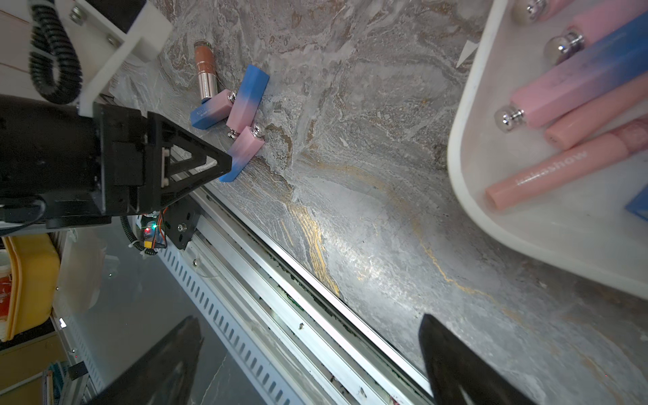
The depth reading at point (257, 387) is 27 cm.
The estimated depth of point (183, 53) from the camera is 34 cm.
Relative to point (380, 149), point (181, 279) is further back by 14 cm.
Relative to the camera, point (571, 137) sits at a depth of 14 cm.
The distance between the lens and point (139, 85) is 40 cm.
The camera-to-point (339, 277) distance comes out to 23 cm.
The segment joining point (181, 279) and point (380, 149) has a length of 33 cm.
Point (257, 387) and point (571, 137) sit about 36 cm from each other.
